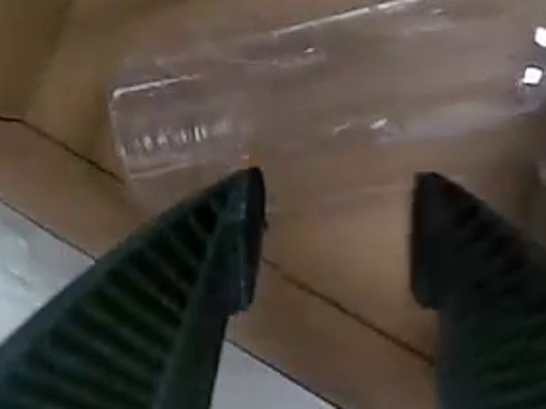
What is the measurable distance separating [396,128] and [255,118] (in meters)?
0.036

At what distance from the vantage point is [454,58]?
0.648ft

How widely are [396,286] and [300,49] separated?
0.061 m

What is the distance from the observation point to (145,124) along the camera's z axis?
22.6cm

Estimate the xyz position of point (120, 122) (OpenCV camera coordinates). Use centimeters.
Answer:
(-3.9, -2.1, 22.7)

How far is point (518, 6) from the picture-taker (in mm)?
192

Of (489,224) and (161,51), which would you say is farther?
(161,51)

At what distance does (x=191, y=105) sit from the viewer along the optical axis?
0.728 feet

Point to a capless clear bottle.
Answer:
(398,81)

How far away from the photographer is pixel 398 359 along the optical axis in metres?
0.198

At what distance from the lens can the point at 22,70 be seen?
8.98 inches

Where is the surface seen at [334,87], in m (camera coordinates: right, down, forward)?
(0.015, -0.028, 0.209)

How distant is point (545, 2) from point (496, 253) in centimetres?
9.5

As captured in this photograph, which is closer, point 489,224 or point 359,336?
point 489,224

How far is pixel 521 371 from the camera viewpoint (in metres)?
0.096

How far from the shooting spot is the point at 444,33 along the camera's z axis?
19.8cm

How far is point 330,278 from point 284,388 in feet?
0.098
